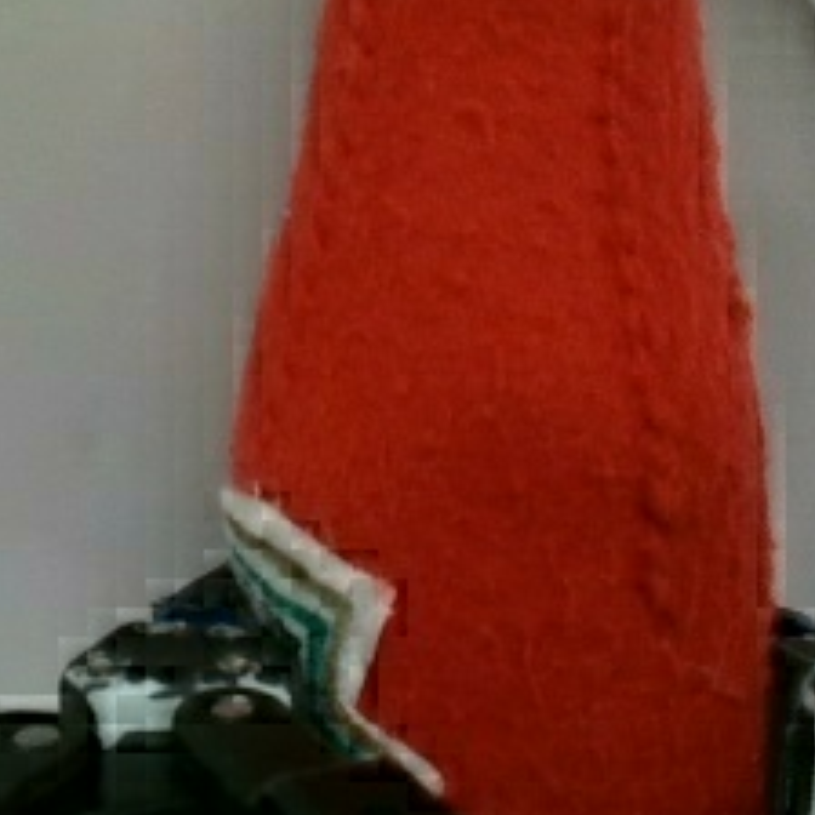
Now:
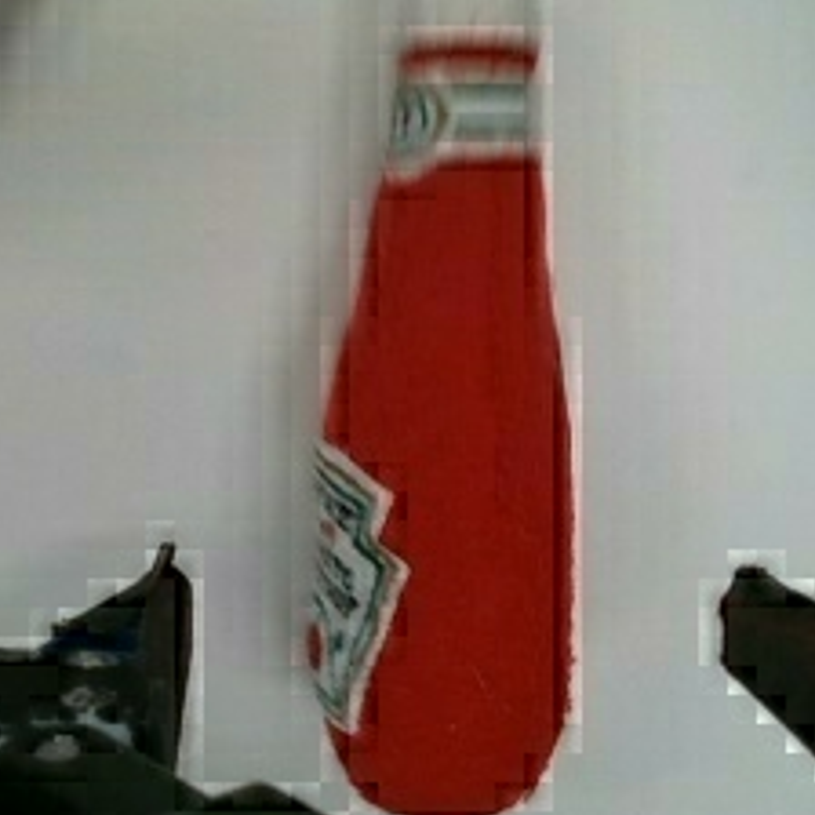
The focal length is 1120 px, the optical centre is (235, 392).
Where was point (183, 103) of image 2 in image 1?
out of view
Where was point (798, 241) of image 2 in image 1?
out of view
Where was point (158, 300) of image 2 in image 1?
out of view
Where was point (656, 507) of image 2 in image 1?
out of view
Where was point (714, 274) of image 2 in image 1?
out of view
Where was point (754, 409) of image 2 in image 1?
out of view
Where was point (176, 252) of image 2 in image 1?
out of view
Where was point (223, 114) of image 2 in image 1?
out of view
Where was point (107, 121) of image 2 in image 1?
out of view
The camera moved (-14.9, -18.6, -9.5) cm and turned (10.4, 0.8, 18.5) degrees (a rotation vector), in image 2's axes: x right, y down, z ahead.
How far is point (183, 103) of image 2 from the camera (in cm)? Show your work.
In image 1: out of view, so can't triangulate
Depth by eye: about 27.6 cm
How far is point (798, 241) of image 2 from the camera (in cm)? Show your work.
In image 1: out of view, so can't triangulate
Depth by eye: about 27.2 cm
